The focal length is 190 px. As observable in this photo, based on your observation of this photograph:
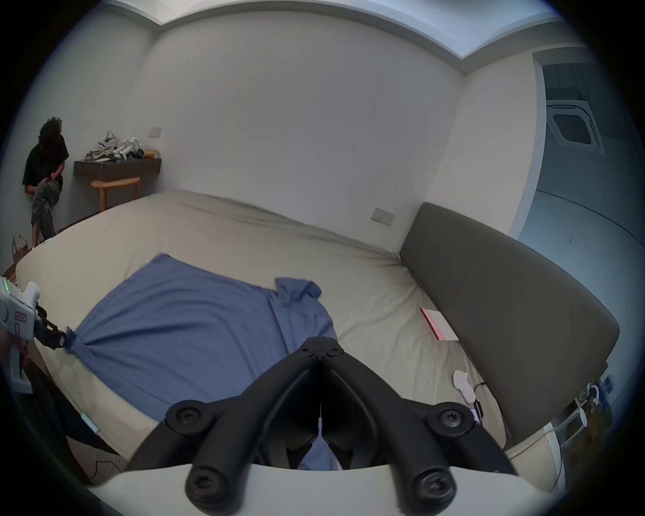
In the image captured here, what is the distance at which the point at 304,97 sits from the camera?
1036mm

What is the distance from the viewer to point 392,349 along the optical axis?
21.48 inches

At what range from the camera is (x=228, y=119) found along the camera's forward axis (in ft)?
3.531

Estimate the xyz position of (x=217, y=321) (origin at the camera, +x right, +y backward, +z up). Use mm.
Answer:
(-274, -431, -164)

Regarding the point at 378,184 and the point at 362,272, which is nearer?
the point at 362,272

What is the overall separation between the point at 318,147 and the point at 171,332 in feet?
4.364

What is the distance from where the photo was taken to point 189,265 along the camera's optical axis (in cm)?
56.9

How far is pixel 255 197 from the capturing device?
52.95 inches

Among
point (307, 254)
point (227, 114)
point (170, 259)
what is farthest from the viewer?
point (227, 114)

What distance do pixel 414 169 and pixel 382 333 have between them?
1.231 meters

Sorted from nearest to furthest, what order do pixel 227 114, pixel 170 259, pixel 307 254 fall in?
pixel 170 259 < pixel 307 254 < pixel 227 114

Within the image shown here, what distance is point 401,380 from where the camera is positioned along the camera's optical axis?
1.445 ft

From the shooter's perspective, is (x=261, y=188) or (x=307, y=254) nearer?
(x=307, y=254)

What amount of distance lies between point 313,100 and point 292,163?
1.661ft

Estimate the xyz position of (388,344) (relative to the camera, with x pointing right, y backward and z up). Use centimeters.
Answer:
(21.8, -56.3, -28.4)

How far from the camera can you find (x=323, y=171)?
1275 mm

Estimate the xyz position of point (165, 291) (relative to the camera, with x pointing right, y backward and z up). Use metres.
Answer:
(-0.459, -0.430, -0.096)

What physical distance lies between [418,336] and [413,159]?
4.059 ft

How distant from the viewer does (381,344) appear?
0.556 meters

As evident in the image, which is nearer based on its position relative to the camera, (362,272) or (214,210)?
(362,272)

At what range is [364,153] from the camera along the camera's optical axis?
47.78 inches

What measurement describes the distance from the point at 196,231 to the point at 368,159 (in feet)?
3.896

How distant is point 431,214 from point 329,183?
0.760 m
